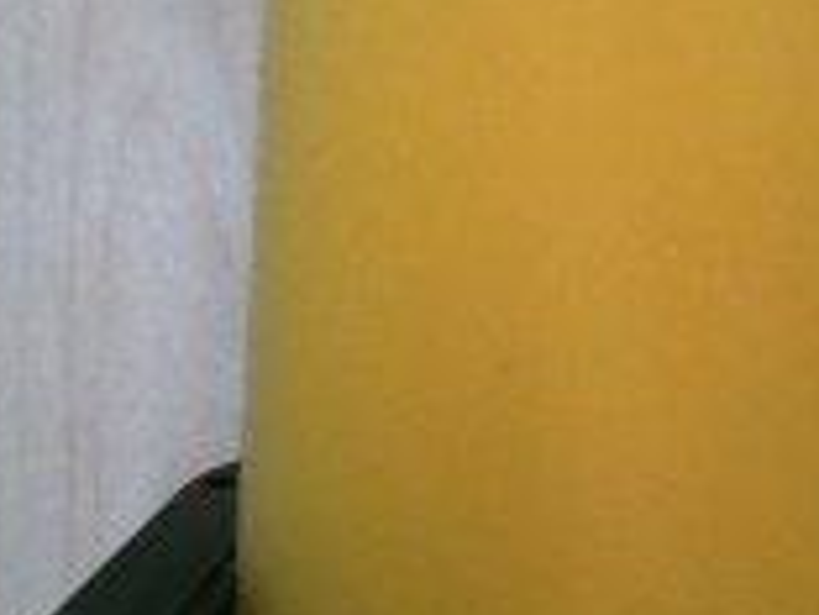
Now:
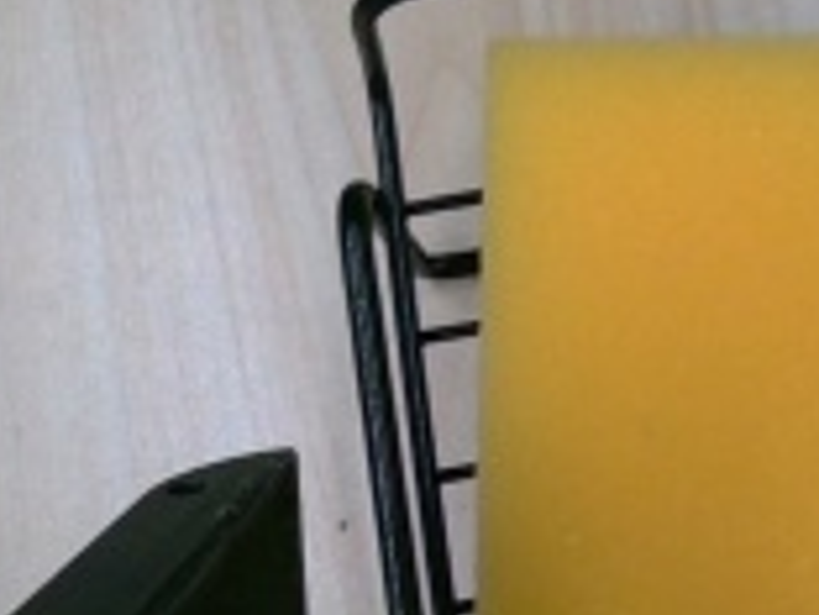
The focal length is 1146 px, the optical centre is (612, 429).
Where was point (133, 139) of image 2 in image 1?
out of view
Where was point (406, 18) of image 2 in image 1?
out of view
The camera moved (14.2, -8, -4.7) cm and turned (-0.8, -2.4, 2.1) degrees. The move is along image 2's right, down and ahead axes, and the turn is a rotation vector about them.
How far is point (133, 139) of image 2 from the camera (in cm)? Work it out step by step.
In image 1: out of view, so can't triangulate
Estimated depth ≈ 18.9 cm
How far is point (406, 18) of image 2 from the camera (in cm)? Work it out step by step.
In image 1: out of view, so can't triangulate
Estimated depth ≈ 18.9 cm
